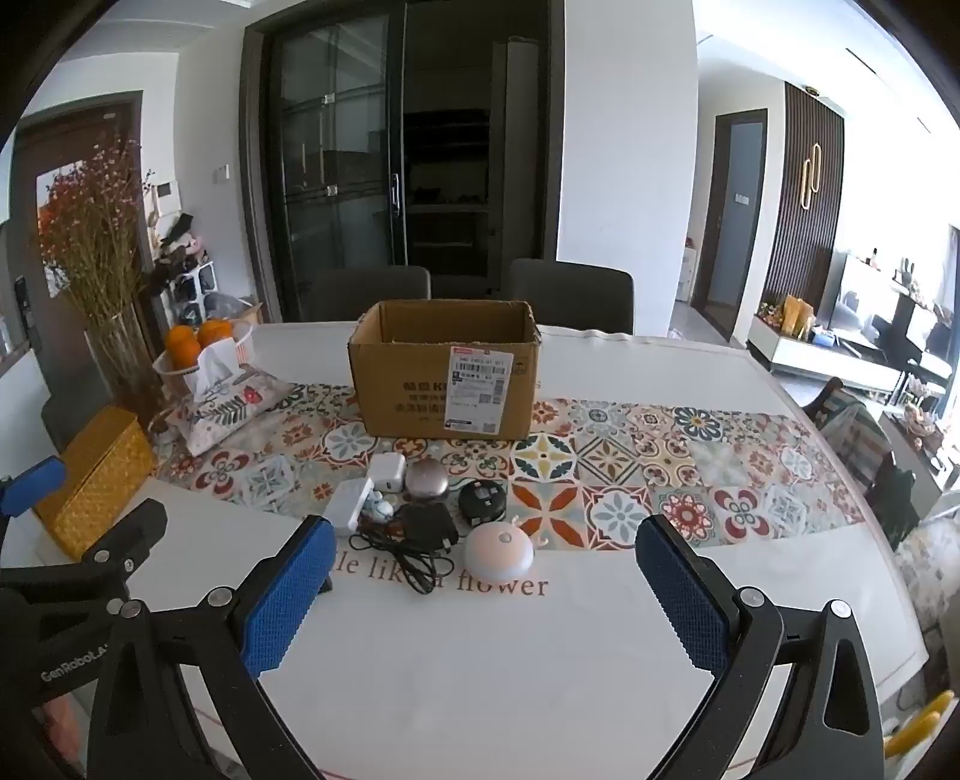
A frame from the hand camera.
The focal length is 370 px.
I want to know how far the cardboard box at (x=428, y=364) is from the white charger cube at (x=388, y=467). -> About 13.1 cm.
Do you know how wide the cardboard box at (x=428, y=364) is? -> Just about 22.7 cm.
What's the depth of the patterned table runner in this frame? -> It's roughly 44.6 cm from the lens.
